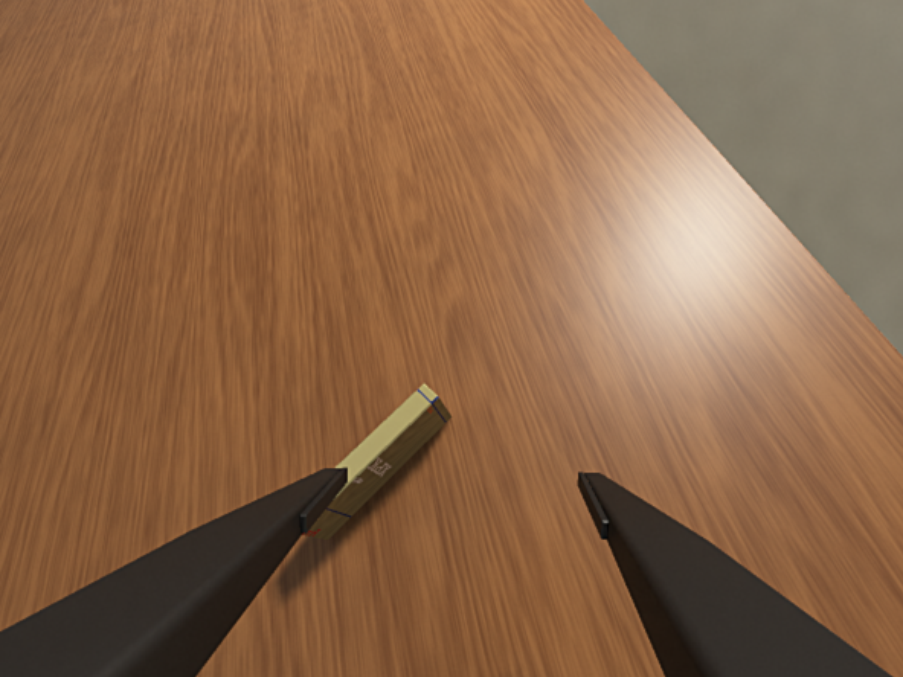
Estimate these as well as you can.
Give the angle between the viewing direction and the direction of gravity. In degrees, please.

33

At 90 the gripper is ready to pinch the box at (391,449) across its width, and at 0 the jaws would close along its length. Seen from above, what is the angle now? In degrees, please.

46

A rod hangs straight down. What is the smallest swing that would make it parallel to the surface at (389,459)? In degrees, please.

0

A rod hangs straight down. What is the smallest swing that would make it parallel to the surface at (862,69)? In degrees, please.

0

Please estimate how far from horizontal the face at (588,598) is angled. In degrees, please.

0

